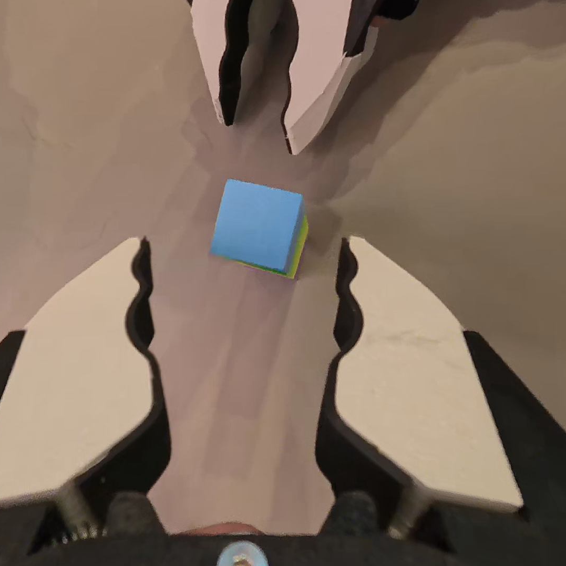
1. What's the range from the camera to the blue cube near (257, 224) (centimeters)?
Around 14.2 cm.
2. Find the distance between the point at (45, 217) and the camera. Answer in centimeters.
24.6 cm or so.
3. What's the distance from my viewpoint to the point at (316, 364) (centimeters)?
Close to 23.2 cm.
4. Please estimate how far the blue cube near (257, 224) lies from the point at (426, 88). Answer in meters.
0.145 m
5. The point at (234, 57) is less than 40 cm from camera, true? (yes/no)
yes
